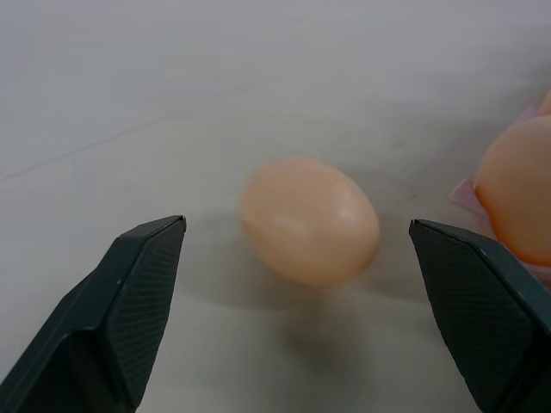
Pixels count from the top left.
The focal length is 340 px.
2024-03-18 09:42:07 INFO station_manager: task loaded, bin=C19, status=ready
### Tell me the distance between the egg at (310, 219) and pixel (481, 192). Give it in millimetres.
59

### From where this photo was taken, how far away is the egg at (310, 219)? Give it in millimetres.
106

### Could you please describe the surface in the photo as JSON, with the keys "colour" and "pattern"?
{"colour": "pale grey", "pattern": "mostly plain"}

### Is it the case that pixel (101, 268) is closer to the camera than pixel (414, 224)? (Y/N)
Y

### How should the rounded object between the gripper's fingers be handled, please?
Please close the fingers slowly and grip it gently, as it looks like an egg and could crack.

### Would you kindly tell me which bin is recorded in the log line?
Bin C19

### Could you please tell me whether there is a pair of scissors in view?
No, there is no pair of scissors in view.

